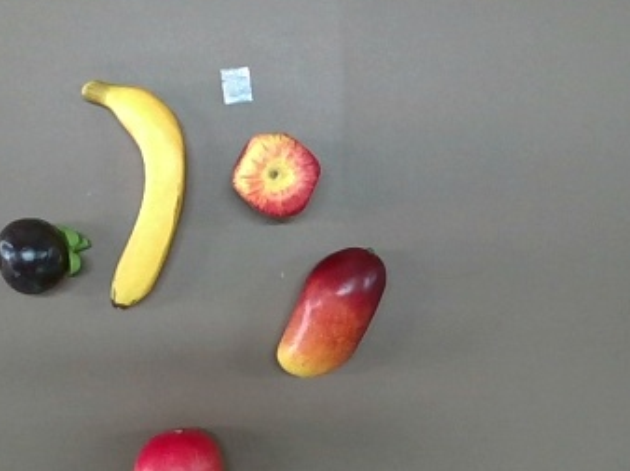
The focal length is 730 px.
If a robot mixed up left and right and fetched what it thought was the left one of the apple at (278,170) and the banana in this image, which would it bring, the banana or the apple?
the apple
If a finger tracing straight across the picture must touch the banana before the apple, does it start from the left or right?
left
